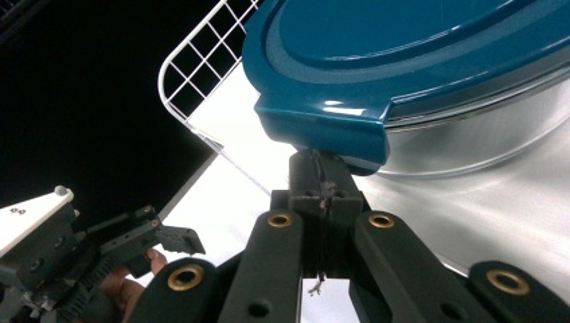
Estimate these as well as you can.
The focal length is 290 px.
The z-distance from the camera to the point at (71,211) is 21.6 cm.
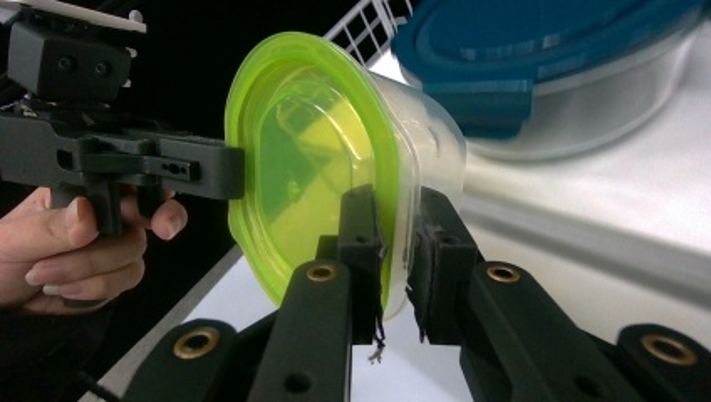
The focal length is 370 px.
The z-distance from the camera to the green lid at (294,151) is 14.3 cm.
